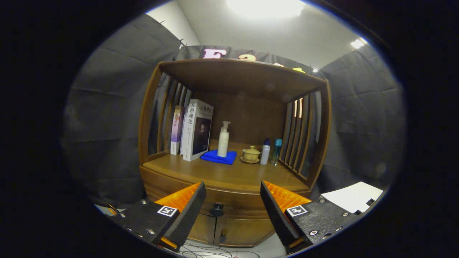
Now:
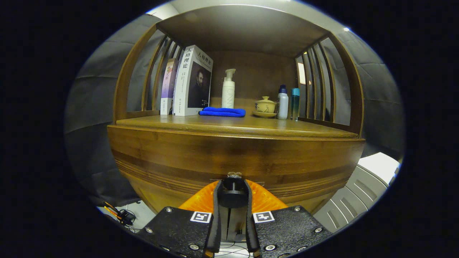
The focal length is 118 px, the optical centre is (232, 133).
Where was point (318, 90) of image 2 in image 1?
[297, 143]
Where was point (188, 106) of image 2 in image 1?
[193, 153]
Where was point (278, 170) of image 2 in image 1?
[244, 207]
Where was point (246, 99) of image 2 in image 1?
[238, 143]
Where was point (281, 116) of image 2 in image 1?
[262, 163]
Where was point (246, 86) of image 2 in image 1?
[240, 132]
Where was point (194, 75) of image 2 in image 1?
[197, 128]
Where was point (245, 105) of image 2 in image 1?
[237, 148]
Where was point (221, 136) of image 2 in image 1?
[214, 190]
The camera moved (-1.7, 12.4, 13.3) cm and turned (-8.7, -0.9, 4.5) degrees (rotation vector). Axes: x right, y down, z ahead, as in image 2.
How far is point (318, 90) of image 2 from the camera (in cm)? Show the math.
In image 1: (297, 143)
Lens distortion: too large to triangulate
Estimated depth ≈ 29.0 cm
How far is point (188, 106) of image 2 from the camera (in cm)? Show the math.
In image 1: (193, 153)
Lens distortion: too large to triangulate
Estimated depth ≈ 31.1 cm
